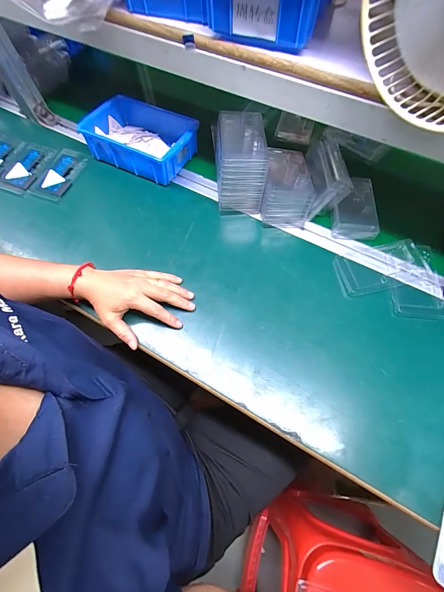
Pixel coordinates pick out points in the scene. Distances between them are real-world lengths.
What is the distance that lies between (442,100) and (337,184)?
0.191 meters

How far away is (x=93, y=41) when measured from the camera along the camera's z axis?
0.429 meters

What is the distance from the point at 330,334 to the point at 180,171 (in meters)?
0.427

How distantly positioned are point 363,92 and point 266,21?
135 mm

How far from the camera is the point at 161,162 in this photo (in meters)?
0.511

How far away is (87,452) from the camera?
0.208 metres

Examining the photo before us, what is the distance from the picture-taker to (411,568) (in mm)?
545

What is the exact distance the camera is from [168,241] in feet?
1.680

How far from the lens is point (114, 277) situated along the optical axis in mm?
437

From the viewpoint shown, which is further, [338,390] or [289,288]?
[289,288]

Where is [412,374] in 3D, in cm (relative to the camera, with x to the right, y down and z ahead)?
(26.7, 11.0, 40.5)

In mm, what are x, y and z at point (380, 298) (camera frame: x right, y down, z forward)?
(243, 3, 444)

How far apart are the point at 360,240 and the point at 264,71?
0.295 meters

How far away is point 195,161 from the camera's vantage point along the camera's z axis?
23.35 inches

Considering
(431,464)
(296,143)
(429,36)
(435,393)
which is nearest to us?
(429,36)

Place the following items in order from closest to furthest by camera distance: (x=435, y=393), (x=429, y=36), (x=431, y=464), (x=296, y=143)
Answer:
1. (x=429, y=36)
2. (x=431, y=464)
3. (x=435, y=393)
4. (x=296, y=143)

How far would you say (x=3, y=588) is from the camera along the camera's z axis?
12.2 centimetres

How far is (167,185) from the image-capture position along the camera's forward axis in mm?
561

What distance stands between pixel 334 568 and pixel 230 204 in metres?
0.674

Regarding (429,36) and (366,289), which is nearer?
(429,36)

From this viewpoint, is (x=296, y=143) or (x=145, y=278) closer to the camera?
(x=145, y=278)

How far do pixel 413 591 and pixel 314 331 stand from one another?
0.493m

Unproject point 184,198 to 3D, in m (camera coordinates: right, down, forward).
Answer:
(-0.071, -0.185, 0.551)
